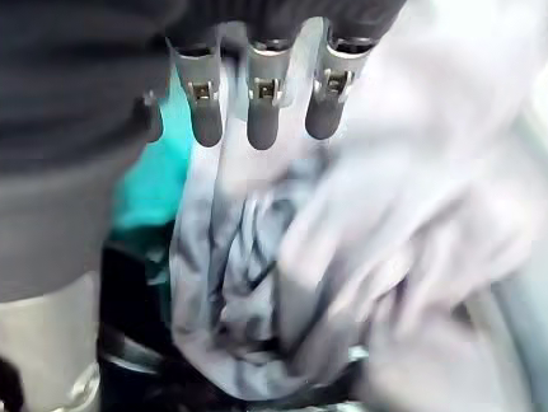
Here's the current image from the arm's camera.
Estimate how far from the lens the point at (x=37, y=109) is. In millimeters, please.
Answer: 50 mm
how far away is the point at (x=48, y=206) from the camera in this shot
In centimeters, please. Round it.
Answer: 6 cm
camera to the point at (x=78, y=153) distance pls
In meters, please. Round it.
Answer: 0.06 m
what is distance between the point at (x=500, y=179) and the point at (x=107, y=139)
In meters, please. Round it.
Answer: 0.18 m
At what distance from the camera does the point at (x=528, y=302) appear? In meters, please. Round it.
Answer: 0.19 m
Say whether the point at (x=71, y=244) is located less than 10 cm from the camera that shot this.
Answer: yes
